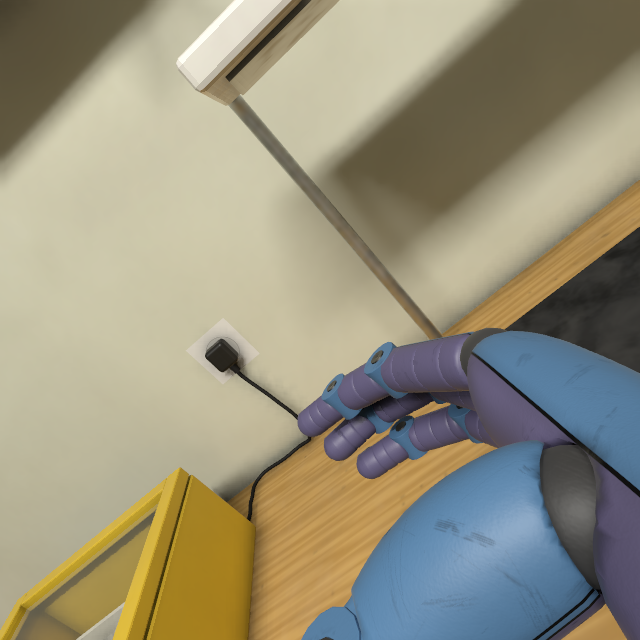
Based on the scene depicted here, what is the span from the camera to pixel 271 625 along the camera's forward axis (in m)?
0.541

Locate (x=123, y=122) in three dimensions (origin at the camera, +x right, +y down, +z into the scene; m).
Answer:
(-0.249, -0.250, 0.619)

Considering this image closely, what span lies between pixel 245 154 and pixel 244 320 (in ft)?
0.765

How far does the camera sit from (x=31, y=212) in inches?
25.57

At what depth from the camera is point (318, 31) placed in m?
0.599

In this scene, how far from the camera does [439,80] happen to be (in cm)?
62.8

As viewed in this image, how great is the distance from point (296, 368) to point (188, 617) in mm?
358

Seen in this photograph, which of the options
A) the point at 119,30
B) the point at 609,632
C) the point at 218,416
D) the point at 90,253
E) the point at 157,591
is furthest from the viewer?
the point at 218,416

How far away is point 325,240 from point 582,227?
1.197 feet

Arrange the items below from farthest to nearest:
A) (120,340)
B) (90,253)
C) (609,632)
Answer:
(120,340) → (90,253) → (609,632)

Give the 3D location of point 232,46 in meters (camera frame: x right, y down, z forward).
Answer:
(-0.055, -0.173, 0.309)

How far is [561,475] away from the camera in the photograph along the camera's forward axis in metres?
0.078

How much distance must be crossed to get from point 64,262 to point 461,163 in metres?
0.562

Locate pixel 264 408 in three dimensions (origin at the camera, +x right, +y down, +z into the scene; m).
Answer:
(-0.088, 0.141, 0.778)

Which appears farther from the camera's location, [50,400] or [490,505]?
[50,400]

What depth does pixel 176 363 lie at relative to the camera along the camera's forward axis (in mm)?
740

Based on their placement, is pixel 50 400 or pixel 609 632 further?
pixel 50 400

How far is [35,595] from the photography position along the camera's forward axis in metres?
0.687

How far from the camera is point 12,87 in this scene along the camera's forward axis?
1.959ft

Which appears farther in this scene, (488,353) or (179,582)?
(179,582)

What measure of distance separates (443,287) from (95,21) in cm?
56.3

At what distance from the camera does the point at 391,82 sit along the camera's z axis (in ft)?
2.050

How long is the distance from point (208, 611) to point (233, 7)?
560 millimetres
